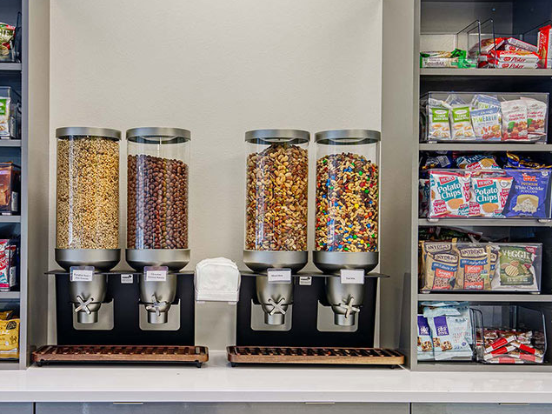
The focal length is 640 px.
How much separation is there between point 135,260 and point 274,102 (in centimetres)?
82

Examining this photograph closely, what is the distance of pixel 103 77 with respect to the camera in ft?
7.63

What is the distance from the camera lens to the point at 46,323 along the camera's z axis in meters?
2.22

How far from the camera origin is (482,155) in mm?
2216

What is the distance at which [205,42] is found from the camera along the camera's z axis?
2384 millimetres

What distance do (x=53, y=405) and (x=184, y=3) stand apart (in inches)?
58.8

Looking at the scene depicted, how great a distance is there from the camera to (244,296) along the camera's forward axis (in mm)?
2193

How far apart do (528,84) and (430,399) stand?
115 centimetres

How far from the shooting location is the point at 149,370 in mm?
1931

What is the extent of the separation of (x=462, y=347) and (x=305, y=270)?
0.58m

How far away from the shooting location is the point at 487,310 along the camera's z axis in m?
2.33

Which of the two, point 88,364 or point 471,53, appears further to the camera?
point 471,53

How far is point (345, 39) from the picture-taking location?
8.07 feet

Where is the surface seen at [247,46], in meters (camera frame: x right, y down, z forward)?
(-0.11, -0.59, 2.41)

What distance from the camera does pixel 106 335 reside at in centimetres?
213

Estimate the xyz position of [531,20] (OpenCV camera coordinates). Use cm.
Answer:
(88, -65, 240)

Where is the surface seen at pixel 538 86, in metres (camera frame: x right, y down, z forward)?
(0.87, -0.40, 2.29)

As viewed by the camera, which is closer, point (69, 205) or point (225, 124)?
point (69, 205)

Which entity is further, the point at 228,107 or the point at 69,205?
the point at 228,107

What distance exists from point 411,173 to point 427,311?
1.48 feet

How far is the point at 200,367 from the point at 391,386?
0.59 metres
